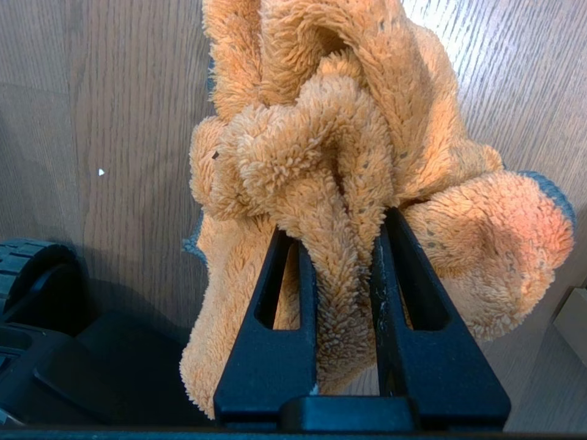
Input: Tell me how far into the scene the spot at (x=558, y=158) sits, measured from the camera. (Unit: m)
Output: I'd estimate 0.353 meters.
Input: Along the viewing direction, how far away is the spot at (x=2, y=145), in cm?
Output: Depth: 42.0 centimeters.
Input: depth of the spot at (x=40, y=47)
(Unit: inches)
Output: That's 14.7 inches.
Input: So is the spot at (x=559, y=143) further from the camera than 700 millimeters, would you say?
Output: No
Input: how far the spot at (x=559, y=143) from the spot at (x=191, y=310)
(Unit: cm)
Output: Roughly 42.5 centimeters in a straight line.
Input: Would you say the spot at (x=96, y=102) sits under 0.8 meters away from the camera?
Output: Yes
